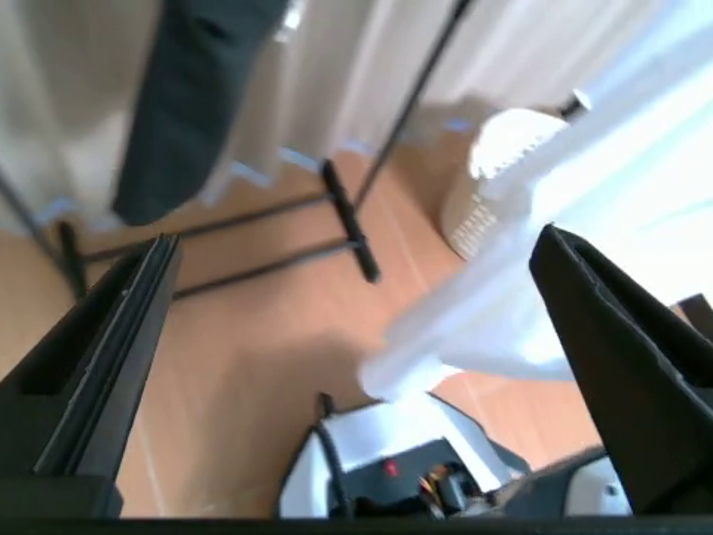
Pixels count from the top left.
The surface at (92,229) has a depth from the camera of 1269 mm.
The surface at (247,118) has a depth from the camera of 1189 mm.
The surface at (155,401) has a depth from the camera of 1150 mm.
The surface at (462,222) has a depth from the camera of 1405 mm.
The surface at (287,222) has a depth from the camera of 1421 mm.
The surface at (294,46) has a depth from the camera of 1029 mm.
